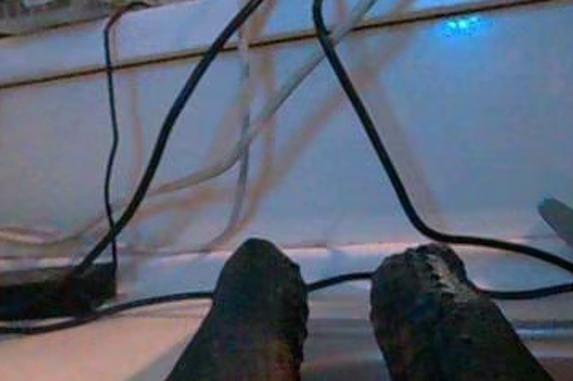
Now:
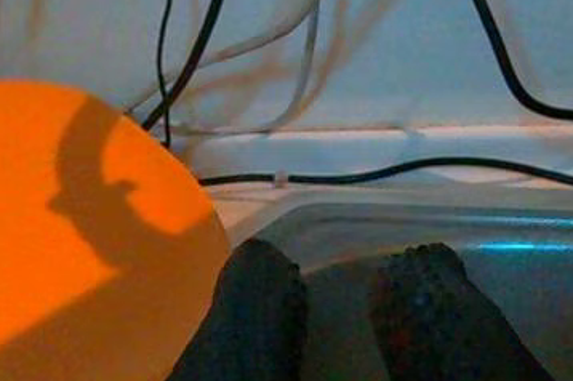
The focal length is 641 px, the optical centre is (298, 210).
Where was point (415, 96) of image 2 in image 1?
[335, 218]
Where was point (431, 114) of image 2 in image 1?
[350, 233]
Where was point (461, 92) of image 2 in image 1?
[374, 214]
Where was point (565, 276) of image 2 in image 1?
hidden
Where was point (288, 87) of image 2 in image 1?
[225, 210]
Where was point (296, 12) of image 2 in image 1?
[230, 155]
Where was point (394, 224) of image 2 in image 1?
[320, 336]
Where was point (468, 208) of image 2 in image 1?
hidden
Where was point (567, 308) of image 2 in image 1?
out of view
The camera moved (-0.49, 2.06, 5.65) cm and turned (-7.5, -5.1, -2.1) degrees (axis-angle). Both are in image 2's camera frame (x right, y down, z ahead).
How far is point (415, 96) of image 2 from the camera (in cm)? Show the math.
Match in image 1: (335, 218)
Lens distortion: small
Without the rotation = (335, 218) rotated by (7.5, 5.1, 2.1) degrees = (394, 136)
Parallax in y = 136 - 96 = 40 px
Pixels from centre = 136 - 210 = -74 px
Depth = (focal length * move down - pixels from centre * move ahead) / parallax = (641 * 2.06 - (-74) * 5.65) / 40 = (1320.46 - (-418.1)) / 40 = 1738.56 / 40 = 43.5 cm
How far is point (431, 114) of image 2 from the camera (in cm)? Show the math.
Match in image 1: (350, 233)
Lens distortion: small
Without the rotation = (350, 233) rotated by (7.5, 5.1, 2.1) degrees = (409, 152)
Parallax in y = 152 - 114 = 38 px
Pixels from centre = 152 - 210 = -58 px
Depth = (focal length * move down - pixels from centre * move ahead) / parallax = (641 * 2.06 - (-58) * 5.65) / 38 = (1320.46 - (-327.7)) / 38 = 1648.16 / 38 = 43.4 cm
